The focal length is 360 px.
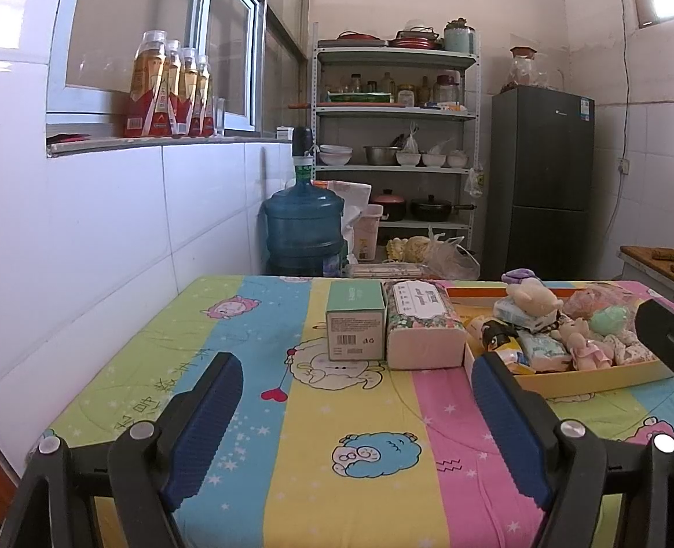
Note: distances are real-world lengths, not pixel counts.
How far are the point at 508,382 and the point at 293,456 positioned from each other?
9.16 inches

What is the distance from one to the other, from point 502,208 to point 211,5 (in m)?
1.90

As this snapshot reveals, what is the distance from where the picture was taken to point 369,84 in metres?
2.12

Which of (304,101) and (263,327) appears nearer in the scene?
(263,327)

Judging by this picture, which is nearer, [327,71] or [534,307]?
[534,307]

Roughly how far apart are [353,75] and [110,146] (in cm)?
213.2

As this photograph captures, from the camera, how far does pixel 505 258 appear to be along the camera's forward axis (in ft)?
6.46

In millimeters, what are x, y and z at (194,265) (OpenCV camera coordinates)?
(-287, -16, 677)

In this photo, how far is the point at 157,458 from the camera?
0.07 m

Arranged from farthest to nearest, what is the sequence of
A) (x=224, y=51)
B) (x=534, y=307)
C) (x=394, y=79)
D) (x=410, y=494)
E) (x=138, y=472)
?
(x=394, y=79) → (x=224, y=51) → (x=534, y=307) → (x=410, y=494) → (x=138, y=472)

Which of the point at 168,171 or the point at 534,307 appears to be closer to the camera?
the point at 534,307

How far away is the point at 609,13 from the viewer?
130.0cm

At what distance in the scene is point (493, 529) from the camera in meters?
0.19

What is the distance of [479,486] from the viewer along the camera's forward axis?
225 millimetres

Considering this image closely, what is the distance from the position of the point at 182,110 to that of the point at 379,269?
2.708ft

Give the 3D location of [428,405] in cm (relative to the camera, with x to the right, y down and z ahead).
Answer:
(8.8, 12.9, 32.5)

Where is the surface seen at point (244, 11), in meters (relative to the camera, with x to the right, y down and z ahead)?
(-0.365, -0.972, 1.034)

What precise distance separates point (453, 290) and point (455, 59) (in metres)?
1.94

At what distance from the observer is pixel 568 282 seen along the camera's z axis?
61.1cm

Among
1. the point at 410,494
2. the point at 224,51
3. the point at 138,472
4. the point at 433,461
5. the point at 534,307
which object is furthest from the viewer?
the point at 224,51

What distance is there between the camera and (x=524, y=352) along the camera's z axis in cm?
36.3

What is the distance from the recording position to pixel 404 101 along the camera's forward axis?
2.09 meters

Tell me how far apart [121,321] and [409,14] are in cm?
254.8
